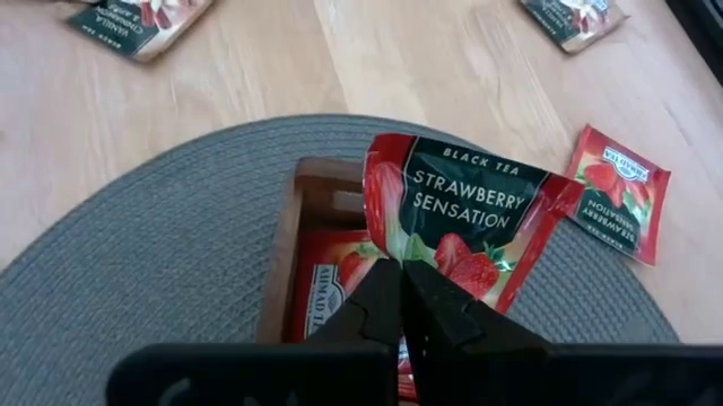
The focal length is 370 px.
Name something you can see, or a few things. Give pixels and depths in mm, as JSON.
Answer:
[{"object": "grey round mat", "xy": [148, 259], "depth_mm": 170}, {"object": "loose red sachet", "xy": [616, 193], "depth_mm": 223}, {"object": "red strawberry sachet", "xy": [469, 217], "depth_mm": 112}]

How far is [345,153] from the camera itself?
20.5 cm

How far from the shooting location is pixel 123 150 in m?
0.187

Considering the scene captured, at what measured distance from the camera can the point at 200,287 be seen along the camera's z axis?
0.169 metres

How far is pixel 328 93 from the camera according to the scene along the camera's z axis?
0.219 meters

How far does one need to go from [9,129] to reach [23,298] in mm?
87

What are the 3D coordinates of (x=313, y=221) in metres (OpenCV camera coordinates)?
(-0.020, 0.006, 0.149)

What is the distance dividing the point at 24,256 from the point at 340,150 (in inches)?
6.08

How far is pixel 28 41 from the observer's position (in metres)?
0.199

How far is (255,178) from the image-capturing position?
0.192 m

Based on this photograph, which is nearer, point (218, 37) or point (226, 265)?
point (226, 265)

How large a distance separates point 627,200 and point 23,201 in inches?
12.87

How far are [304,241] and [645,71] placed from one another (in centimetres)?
28.9

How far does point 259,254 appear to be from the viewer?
0.179 meters

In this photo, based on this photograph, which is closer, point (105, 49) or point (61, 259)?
point (61, 259)

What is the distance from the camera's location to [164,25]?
8.42 inches

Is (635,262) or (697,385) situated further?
(635,262)

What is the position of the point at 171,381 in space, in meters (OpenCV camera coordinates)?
(-0.019, 0.018, 0.036)
